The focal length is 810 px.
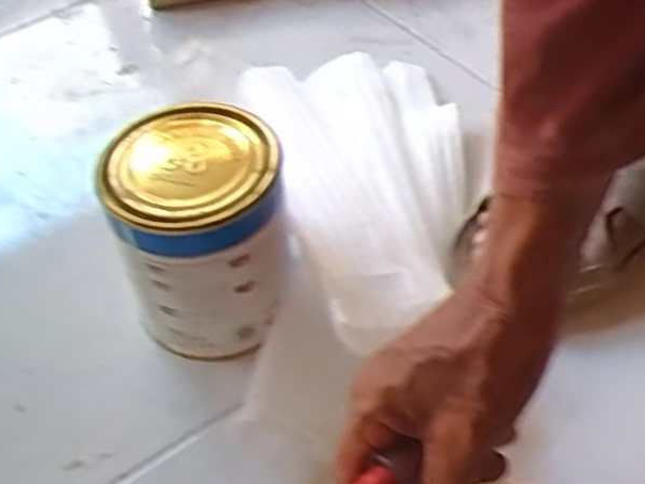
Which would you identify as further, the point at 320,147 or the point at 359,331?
the point at 320,147

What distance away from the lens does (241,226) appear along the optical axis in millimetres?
457

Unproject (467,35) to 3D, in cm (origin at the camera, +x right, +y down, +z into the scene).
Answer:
(13.4, -19.1, 75.4)

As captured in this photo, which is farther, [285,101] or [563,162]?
[285,101]

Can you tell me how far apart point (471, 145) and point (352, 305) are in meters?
0.240

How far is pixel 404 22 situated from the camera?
785 mm

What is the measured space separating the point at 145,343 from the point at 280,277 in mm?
116

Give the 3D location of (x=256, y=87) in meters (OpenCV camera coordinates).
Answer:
(-0.055, -0.128, 0.677)

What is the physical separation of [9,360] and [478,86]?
43.0 cm

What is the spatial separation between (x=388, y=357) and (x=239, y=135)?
188 millimetres

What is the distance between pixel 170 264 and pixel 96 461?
13.2cm

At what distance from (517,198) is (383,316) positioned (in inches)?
5.97

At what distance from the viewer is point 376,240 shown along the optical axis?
51.5 cm

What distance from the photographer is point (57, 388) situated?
21.07 inches

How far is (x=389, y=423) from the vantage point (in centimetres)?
35.3

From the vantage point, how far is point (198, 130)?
19.34 inches

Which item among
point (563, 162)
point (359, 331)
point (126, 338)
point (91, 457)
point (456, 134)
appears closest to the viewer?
point (563, 162)

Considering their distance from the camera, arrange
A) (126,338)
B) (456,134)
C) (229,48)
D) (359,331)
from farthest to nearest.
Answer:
(229,48) > (456,134) > (126,338) > (359,331)

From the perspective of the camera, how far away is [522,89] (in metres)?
0.310

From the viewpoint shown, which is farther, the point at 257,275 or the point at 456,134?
the point at 456,134

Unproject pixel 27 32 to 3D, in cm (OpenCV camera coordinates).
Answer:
(-29.3, -20.8, 80.4)

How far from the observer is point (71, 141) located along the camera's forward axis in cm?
70.2

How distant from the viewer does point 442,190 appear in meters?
0.603
